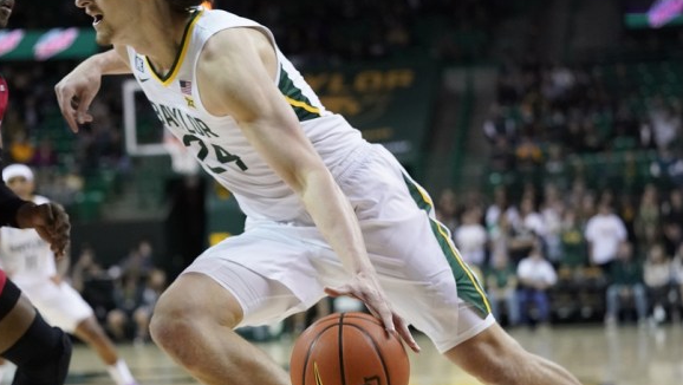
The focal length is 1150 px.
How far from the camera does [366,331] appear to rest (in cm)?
369

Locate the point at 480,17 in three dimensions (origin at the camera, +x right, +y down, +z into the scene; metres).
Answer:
(2.96, -3.75, 24.63)

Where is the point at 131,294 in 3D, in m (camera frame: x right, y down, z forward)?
(-2.92, 1.42, 15.85)

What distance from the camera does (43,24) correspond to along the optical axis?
24.5 meters

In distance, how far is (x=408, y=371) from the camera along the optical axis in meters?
3.74

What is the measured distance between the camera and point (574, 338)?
13.9 m

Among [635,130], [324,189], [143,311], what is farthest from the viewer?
[635,130]

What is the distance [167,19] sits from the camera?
3.81 meters

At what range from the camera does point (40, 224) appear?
14.5 ft

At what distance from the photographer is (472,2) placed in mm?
24923

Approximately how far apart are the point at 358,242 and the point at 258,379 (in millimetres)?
630

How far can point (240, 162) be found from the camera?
401 centimetres

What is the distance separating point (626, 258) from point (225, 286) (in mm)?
13167

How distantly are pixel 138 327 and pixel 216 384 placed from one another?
12.4m

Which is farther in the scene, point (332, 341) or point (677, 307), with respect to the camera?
point (677, 307)

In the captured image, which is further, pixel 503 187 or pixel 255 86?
pixel 503 187

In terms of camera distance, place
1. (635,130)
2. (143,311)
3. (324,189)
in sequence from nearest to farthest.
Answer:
1. (324,189)
2. (143,311)
3. (635,130)

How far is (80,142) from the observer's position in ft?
68.6

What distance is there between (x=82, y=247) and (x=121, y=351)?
3505mm

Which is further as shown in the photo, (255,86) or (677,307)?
(677,307)

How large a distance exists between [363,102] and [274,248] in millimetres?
17941

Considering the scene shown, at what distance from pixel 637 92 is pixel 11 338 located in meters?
18.5

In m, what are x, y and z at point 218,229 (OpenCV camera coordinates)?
(-1.90, 0.57, 17.57)
